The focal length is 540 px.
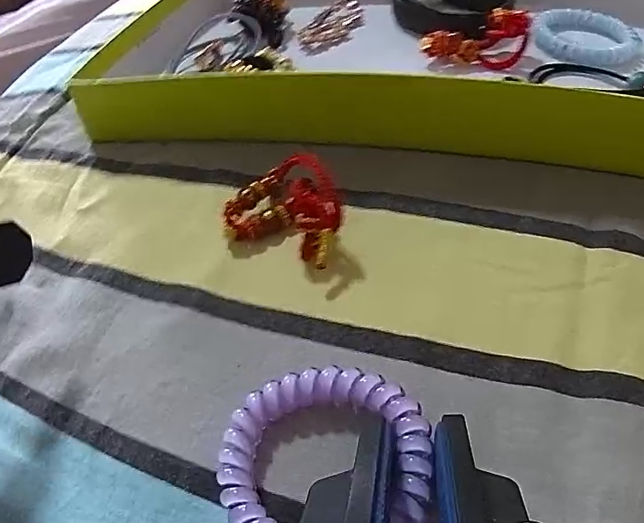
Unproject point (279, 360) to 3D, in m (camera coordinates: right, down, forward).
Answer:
(-0.012, 0.027, 0.146)

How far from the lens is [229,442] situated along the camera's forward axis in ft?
0.416

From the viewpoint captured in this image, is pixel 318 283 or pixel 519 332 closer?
pixel 519 332

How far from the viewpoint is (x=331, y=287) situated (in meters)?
0.160

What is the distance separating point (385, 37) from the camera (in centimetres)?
25.1

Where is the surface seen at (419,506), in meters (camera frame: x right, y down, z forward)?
(0.020, 0.054, 0.109)

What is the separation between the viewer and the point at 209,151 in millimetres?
216

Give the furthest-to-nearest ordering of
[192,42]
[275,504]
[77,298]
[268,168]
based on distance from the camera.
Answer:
[192,42] > [268,168] > [77,298] > [275,504]

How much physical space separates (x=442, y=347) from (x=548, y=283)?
0.037 meters

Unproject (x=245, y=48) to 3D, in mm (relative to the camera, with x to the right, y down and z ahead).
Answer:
(-43, -111, 268)

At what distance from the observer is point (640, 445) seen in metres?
0.109

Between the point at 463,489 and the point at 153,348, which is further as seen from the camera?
the point at 153,348

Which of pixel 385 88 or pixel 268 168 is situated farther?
pixel 268 168

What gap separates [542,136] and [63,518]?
18.7 centimetres

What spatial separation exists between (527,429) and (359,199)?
0.309 feet

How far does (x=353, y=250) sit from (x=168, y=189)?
0.083 metres

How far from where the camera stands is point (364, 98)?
17.9cm

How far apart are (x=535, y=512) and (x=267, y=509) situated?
63mm

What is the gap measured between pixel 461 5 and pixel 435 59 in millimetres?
61

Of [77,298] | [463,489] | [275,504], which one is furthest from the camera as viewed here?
[77,298]

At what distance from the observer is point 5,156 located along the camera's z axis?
0.829 feet

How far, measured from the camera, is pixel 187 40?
296 mm

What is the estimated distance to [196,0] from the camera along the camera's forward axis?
11.79 inches
